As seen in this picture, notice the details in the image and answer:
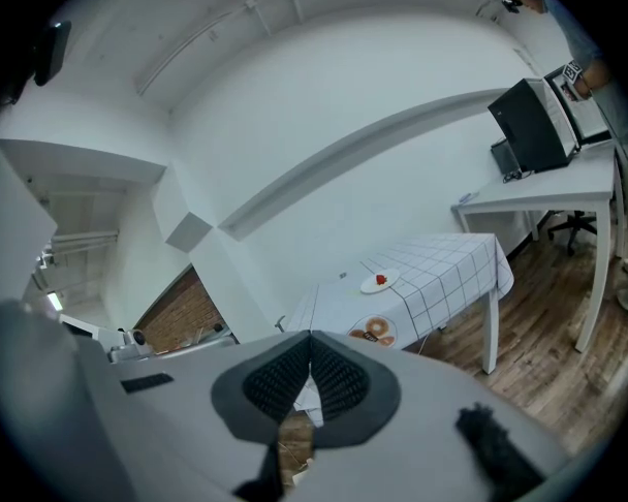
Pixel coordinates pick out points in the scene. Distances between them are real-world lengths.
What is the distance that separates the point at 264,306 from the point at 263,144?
109.5cm

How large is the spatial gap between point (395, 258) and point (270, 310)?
0.890m

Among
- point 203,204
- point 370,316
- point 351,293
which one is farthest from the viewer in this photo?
point 203,204

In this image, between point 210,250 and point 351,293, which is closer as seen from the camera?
point 351,293

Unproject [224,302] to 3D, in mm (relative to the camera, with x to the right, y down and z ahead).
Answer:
(-678, 388, 1056)

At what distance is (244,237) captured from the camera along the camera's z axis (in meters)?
1.120

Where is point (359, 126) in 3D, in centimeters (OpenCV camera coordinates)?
(27.1, -73.2, 75.8)

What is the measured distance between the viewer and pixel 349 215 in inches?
38.83

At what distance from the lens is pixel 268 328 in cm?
102.8

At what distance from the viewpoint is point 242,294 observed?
1016 mm

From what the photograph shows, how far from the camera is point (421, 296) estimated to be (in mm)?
354

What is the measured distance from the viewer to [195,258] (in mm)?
1039

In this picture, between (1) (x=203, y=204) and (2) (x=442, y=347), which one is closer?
(2) (x=442, y=347)

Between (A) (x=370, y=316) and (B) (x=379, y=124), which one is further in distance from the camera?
(B) (x=379, y=124)

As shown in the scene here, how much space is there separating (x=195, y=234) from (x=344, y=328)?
115.3 centimetres

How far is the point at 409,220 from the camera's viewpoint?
3.059 ft

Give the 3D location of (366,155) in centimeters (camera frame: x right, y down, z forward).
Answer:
(34.2, -62.6, 90.4)

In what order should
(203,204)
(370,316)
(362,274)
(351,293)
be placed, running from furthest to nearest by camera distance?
(203,204)
(362,274)
(351,293)
(370,316)

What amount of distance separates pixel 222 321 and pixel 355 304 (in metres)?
1.383

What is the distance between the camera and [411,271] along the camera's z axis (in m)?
0.470

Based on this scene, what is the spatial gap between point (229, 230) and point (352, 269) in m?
0.933

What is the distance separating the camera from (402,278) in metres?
0.466

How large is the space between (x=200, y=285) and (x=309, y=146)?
1.470 metres
